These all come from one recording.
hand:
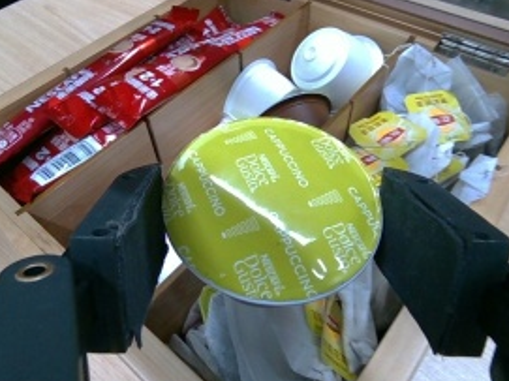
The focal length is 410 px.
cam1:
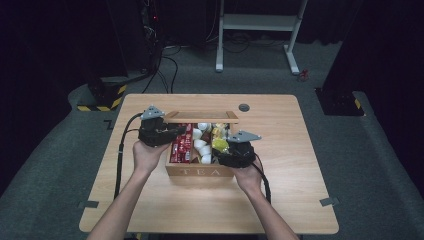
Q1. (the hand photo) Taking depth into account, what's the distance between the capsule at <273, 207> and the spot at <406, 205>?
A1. 28 mm

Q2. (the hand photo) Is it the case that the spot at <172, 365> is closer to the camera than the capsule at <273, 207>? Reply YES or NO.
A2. NO.

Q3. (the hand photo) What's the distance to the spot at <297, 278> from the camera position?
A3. Somewhere near 78 mm.

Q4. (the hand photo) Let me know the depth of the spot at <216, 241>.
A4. 81 mm from the camera.

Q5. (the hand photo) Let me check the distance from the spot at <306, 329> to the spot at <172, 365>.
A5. Best guess: 43 mm.

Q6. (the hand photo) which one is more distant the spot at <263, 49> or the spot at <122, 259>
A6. My answer is the spot at <263, 49>.

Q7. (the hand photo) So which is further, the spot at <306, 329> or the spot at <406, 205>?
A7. The spot at <306, 329> is the farther one.

